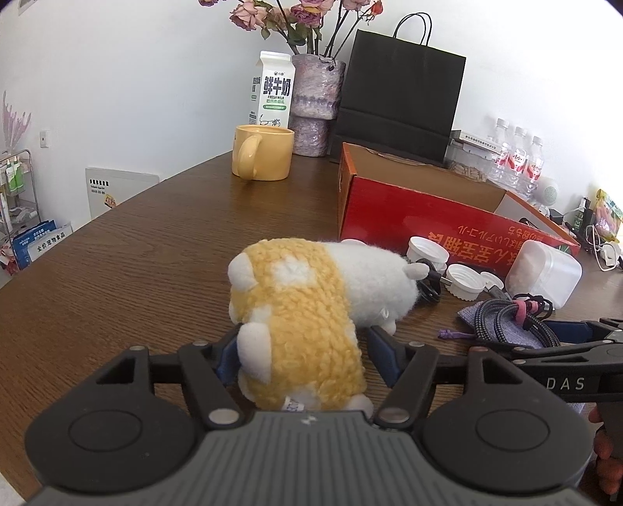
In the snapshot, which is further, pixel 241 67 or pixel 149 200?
pixel 241 67

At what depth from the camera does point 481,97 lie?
0.575 meters

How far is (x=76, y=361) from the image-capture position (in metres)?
0.122

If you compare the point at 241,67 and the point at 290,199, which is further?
the point at 241,67

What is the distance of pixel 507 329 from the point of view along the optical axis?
195 millimetres

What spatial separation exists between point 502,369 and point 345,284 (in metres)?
0.086

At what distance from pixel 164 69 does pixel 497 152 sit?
0.939 m

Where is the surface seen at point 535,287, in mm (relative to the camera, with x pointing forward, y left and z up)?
(227, -227, -27)

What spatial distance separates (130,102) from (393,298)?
3.403ft

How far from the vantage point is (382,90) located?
1.786 feet

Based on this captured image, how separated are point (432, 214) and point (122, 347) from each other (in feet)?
0.911

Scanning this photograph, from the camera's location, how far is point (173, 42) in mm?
626

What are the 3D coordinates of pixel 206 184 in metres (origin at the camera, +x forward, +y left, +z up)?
(0.390, 0.148, 0.108)

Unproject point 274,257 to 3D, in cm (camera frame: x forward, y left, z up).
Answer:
(14.0, 1.7, 0.1)

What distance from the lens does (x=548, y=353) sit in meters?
0.118

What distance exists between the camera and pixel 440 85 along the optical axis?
0.504m

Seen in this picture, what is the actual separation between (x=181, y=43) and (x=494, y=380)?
0.986 m

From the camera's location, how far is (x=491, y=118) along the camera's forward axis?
1.950 ft

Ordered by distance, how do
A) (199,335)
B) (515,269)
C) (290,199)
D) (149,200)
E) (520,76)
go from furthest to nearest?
1. (520,76)
2. (290,199)
3. (149,200)
4. (515,269)
5. (199,335)

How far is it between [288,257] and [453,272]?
0.179 metres

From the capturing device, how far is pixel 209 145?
780 millimetres

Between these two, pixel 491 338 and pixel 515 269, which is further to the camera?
pixel 515 269

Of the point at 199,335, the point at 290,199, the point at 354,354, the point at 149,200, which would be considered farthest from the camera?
the point at 290,199
